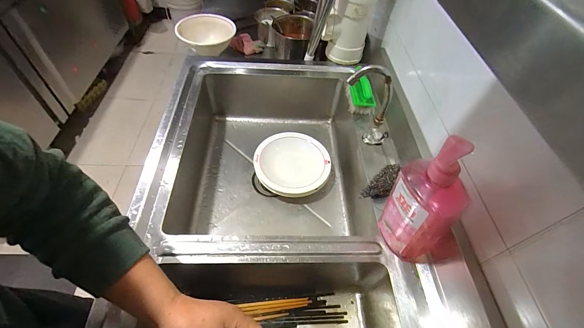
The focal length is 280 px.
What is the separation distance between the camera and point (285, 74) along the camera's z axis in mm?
842

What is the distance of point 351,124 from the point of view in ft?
2.93

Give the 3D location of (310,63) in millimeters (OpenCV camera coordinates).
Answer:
(56, -308, 860)

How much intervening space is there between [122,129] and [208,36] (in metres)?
1.35

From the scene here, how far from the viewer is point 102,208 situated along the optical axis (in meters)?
0.35

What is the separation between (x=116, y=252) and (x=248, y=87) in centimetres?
64.4

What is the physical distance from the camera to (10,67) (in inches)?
51.59

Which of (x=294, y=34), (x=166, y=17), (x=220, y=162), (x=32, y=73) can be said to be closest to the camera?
(x=220, y=162)

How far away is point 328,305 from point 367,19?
0.73m

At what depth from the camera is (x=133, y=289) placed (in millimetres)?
333

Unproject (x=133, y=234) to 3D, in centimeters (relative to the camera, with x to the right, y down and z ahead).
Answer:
(-20.6, 9.2, 36.3)

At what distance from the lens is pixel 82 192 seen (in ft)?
1.11

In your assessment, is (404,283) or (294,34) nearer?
(404,283)

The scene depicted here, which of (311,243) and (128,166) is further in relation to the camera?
(128,166)

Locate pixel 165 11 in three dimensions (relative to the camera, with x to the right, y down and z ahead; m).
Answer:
(-1.094, -1.321, 2.421)

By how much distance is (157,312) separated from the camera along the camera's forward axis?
0.33 m

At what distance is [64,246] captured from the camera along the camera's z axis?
31.7 centimetres

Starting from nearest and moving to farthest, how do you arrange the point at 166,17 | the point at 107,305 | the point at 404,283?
the point at 107,305 → the point at 404,283 → the point at 166,17

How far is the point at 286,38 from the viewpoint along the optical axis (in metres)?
0.93

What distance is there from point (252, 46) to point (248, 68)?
0.785 ft

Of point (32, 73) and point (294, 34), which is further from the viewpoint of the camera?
point (32, 73)

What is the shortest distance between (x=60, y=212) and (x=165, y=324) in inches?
6.89

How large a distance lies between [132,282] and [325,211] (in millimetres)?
507
